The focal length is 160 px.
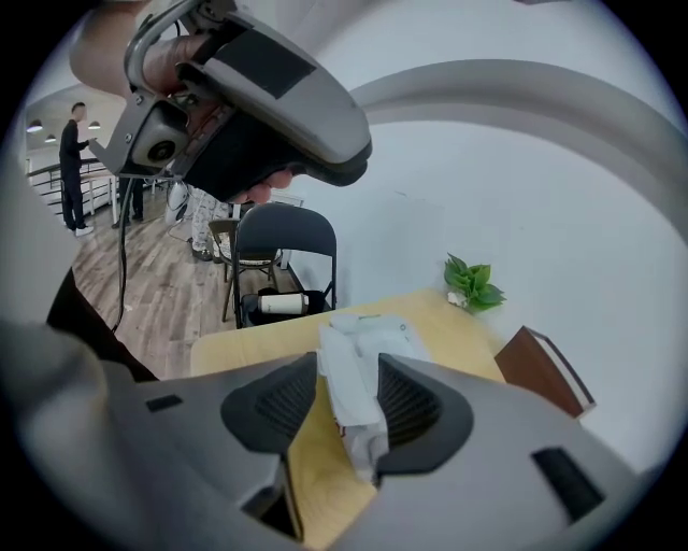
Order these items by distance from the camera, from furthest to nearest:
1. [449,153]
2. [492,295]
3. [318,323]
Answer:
[449,153] → [492,295] → [318,323]

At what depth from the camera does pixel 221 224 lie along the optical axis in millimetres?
672

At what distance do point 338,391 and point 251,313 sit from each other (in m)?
0.55

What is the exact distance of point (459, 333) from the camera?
1.069ft

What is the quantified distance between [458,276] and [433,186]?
0.35 m

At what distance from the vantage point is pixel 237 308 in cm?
55.3

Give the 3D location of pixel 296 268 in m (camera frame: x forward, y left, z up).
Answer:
(1.553, 0.511, 0.066)

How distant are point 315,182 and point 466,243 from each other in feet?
3.95

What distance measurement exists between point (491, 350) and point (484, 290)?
0.17 meters

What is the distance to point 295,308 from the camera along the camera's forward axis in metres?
0.62

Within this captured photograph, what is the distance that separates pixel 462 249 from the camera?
0.46 m

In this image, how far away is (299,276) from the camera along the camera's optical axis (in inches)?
58.90

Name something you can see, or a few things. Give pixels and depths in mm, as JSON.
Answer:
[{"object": "lid", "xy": [355, 409], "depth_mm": 112}]

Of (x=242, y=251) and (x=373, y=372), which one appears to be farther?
(x=242, y=251)

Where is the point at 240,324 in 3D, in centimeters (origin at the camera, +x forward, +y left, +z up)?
(55.4, 42.2, -19.3)

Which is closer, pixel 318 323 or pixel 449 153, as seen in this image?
pixel 318 323

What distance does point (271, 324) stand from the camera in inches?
7.96

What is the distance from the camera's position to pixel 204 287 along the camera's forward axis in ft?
3.54
